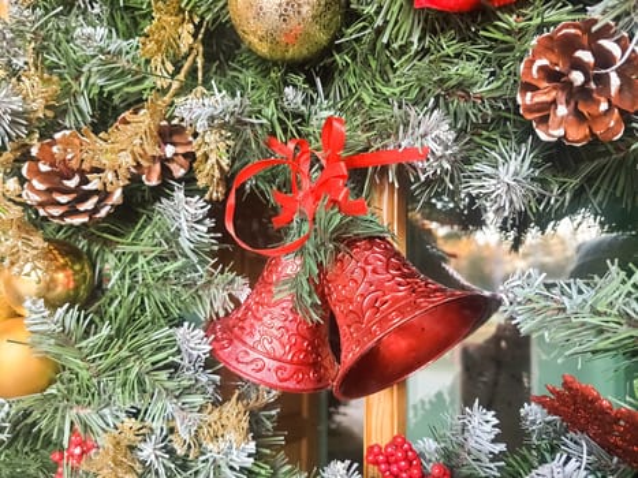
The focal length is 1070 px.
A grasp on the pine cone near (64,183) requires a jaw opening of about 5.4 cm.
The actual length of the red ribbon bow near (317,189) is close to 11.7 cm.
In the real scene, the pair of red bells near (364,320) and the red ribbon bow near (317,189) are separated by 7.5 cm, point to point.
